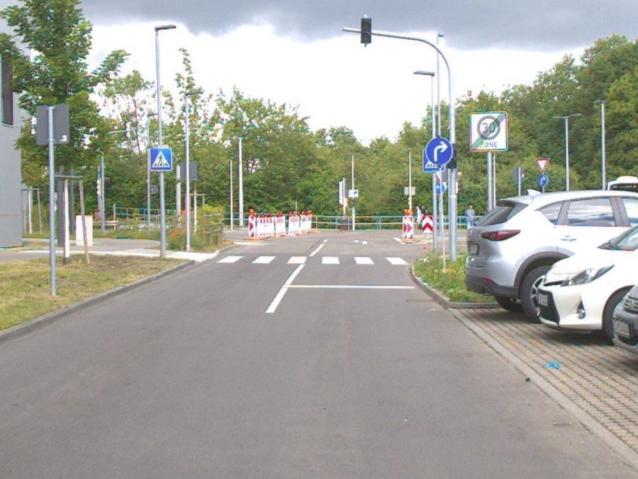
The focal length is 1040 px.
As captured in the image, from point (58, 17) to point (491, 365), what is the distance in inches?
627

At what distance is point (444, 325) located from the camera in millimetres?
13952

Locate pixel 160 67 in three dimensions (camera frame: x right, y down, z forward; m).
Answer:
(-4.43, -4.58, 29.01)

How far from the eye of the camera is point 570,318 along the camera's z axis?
11.4 metres

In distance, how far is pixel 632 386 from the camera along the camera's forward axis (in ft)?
28.4

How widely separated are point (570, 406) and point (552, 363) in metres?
2.14

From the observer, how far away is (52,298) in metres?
16.6

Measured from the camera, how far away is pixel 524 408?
316 inches

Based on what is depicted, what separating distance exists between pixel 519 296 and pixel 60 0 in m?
14.0

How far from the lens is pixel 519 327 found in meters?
13.4

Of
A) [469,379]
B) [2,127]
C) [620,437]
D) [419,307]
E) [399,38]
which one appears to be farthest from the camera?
[2,127]

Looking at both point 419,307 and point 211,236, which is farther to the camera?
point 211,236

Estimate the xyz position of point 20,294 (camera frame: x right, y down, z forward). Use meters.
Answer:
(-4.78, 0.83, 16.80)

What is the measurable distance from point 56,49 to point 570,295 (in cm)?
1554

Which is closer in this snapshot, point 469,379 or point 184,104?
point 469,379

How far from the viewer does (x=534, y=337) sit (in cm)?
1229

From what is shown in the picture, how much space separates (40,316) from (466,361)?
246 inches

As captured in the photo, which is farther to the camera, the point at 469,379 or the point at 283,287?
the point at 283,287

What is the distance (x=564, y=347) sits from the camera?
36.8 feet

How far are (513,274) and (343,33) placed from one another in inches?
533

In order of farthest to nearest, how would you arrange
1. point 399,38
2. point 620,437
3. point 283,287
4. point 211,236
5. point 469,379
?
point 211,236 → point 399,38 → point 283,287 → point 469,379 → point 620,437

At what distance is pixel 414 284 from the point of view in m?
21.7

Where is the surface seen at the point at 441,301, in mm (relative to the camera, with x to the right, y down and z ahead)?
(2076, 1000, 17495)
